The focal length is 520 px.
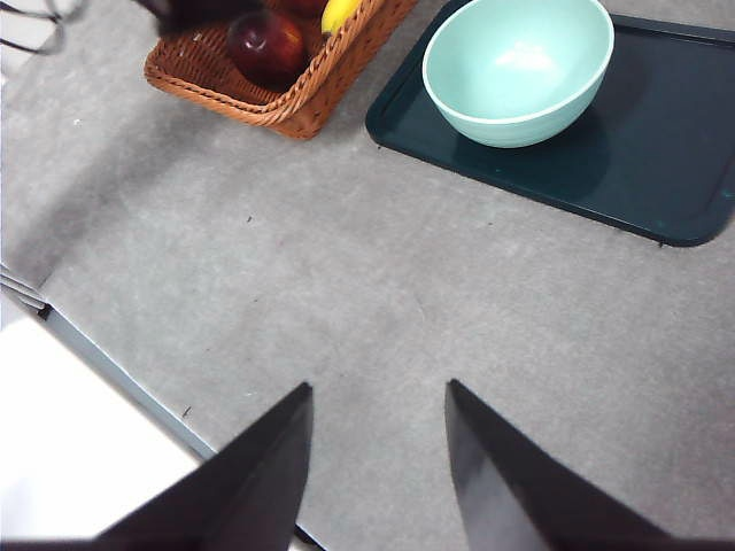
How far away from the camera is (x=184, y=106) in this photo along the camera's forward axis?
0.521 m

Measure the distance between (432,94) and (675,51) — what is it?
0.178 meters

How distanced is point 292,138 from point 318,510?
297 millimetres

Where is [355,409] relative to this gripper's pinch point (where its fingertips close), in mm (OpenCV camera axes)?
(-14, 55, 201)

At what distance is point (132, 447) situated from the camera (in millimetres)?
362

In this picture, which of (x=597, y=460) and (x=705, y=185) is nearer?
(x=597, y=460)

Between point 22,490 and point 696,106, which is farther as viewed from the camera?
point 22,490

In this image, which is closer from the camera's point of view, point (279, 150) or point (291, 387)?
point (291, 387)

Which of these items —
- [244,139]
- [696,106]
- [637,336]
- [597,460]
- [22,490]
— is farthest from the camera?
[244,139]

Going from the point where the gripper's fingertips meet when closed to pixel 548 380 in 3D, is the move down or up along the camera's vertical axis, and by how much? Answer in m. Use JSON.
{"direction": "down", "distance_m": 0.031}

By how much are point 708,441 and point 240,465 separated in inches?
10.30

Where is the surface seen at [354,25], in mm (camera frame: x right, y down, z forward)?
(-17, -190, 396)

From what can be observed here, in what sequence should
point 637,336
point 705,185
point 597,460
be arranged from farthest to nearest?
point 705,185 → point 637,336 → point 597,460

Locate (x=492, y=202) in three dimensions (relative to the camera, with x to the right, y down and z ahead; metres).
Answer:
(0.080, -0.050, 0.360)

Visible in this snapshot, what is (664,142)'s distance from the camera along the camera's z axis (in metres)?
0.333

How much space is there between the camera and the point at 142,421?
1.209ft

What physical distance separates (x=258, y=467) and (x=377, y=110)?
383 mm

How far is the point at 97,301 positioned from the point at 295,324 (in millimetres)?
193

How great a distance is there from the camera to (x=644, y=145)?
337 millimetres

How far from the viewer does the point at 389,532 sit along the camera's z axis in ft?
0.944

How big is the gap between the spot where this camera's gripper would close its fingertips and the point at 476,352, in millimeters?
203

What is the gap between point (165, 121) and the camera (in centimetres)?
51.9

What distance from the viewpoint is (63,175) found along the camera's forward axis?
53.5cm

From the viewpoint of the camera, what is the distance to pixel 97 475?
361mm

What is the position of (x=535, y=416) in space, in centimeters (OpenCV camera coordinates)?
(8.9, 7.9, 29.0)

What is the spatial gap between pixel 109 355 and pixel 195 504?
0.384 metres

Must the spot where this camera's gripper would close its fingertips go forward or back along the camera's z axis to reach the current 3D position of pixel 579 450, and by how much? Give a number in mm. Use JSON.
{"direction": "forward", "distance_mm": 152}
